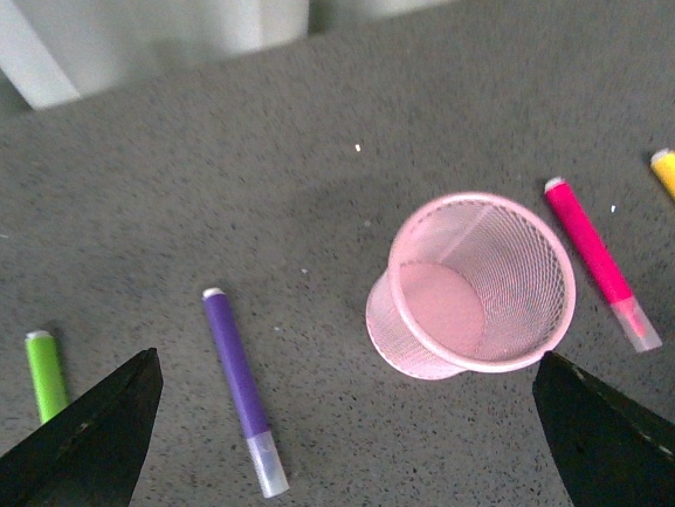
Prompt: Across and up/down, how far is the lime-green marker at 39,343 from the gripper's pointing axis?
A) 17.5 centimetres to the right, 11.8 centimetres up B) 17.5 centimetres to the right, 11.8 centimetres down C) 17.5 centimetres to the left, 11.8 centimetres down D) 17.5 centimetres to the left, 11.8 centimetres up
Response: C)

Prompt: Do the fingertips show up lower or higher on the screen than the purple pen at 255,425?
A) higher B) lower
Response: A)

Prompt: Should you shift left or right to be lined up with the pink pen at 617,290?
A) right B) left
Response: A)

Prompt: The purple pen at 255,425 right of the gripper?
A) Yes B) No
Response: B)

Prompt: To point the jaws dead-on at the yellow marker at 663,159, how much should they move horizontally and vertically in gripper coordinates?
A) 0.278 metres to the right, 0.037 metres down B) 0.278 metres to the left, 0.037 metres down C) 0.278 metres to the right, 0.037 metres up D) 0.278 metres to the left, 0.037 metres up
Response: A)

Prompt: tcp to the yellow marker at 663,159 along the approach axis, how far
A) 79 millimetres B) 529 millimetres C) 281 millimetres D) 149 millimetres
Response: C)

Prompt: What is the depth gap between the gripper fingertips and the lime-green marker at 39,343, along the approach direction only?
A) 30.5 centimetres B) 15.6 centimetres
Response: B)

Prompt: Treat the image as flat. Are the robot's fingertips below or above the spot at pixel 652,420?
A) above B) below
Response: A)

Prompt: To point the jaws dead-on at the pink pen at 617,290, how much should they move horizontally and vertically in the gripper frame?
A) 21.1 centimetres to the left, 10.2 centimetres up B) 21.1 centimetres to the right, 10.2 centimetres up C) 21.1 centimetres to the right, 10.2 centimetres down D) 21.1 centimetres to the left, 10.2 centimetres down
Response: C)

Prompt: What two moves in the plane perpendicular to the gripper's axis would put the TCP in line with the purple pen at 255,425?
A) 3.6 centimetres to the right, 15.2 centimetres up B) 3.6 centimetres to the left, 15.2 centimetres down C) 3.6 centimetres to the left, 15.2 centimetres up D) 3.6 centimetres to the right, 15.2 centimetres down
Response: B)

